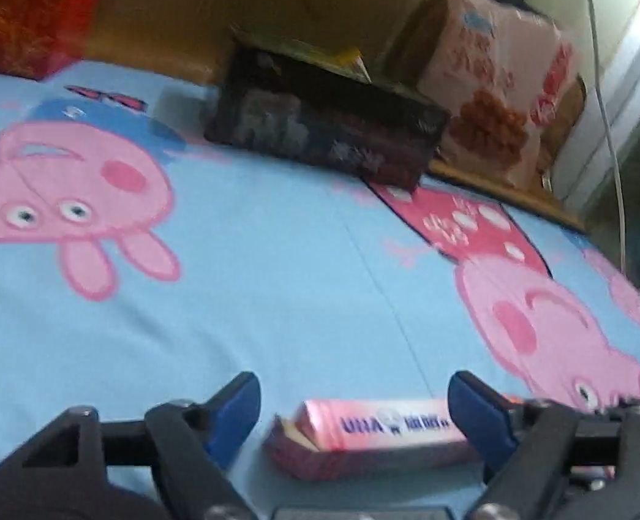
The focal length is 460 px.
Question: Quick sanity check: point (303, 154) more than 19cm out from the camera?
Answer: yes

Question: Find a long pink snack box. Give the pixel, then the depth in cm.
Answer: (381, 435), 15.3cm

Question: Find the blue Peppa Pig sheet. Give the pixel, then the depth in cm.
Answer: (258, 295), 22.0cm

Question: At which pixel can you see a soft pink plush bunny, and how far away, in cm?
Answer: I'd need a view that shows the soft pink plush bunny, and this one doesn't.

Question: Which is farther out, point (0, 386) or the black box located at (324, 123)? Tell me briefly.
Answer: It's the black box located at (324, 123).

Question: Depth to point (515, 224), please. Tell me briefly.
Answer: 47.2cm, roughly.

